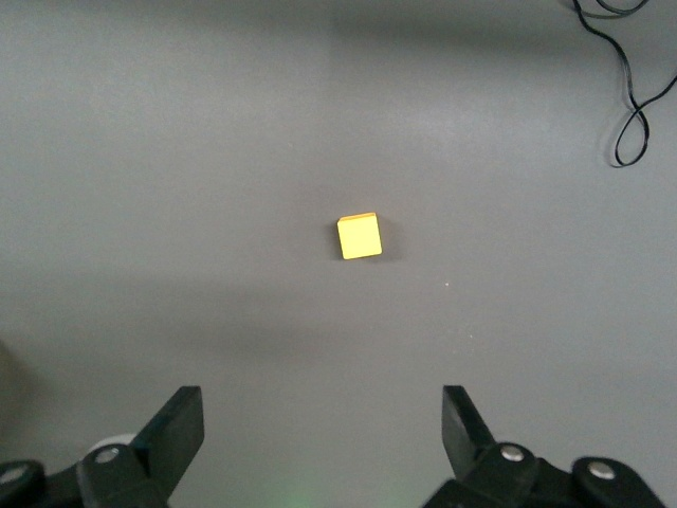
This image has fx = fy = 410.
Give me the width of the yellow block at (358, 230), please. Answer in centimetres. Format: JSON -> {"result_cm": 5.0}
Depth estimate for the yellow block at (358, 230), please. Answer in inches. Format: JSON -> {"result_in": 20.4}
